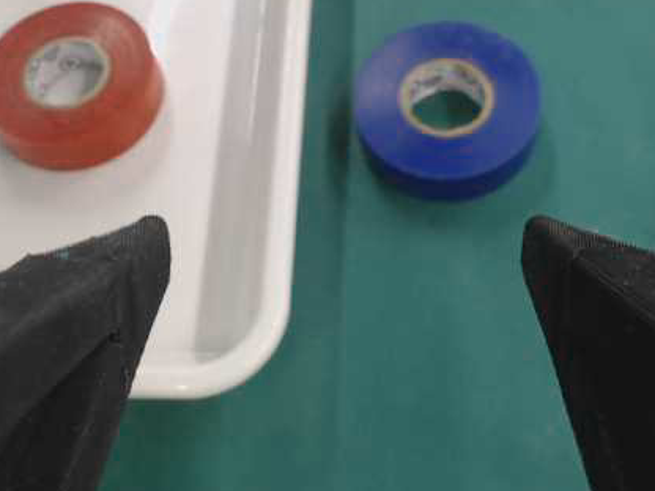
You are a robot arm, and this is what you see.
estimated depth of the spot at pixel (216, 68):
43 centimeters
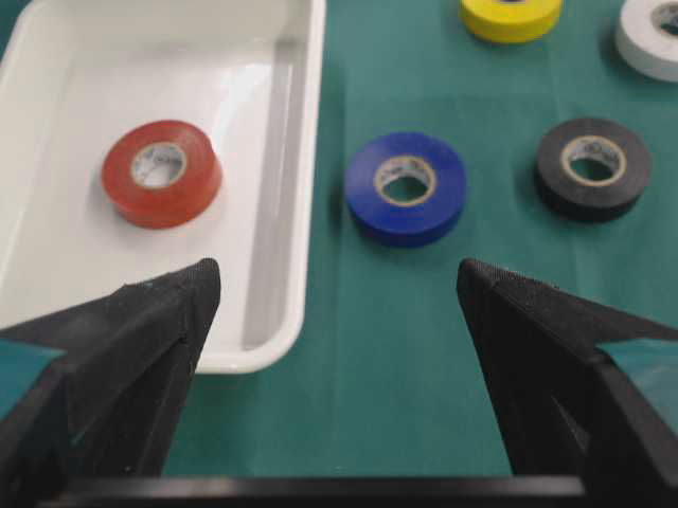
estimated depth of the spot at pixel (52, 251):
43 centimeters
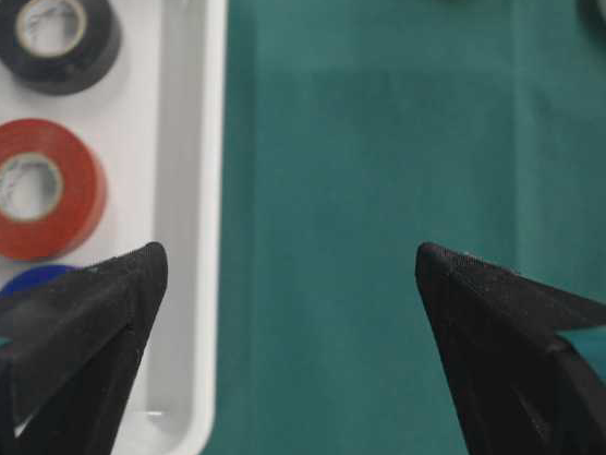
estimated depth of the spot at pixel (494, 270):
14 centimeters
